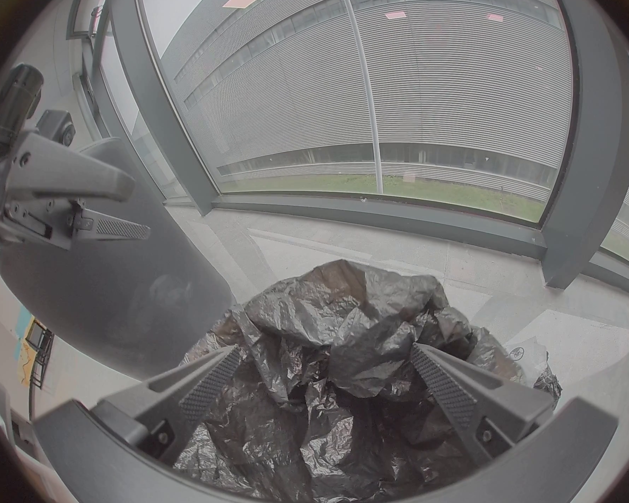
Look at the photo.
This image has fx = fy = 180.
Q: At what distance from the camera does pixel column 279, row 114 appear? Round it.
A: Pixel column 279, row 114 appears at a camera distance of 49 cm.
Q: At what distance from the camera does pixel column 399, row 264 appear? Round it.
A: Pixel column 399, row 264 appears at a camera distance of 40 cm.
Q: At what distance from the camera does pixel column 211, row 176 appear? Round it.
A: Pixel column 211, row 176 appears at a camera distance of 93 cm.
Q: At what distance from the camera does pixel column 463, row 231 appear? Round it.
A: Pixel column 463, row 231 appears at a camera distance of 36 cm.
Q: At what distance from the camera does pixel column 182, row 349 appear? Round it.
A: Pixel column 182, row 349 appears at a camera distance of 25 cm.
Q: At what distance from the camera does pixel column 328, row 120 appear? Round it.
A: Pixel column 328, row 120 appears at a camera distance of 44 cm.
